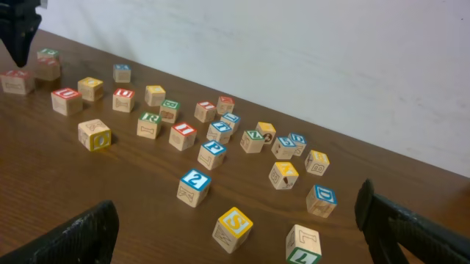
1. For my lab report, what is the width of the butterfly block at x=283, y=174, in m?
0.045 m.
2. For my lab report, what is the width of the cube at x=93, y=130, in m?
0.044 m.
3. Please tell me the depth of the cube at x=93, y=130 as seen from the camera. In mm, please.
317 mm.
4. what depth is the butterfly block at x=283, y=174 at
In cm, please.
35.3 cm.
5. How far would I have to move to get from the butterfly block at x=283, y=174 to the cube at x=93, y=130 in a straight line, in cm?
27.1 cm.
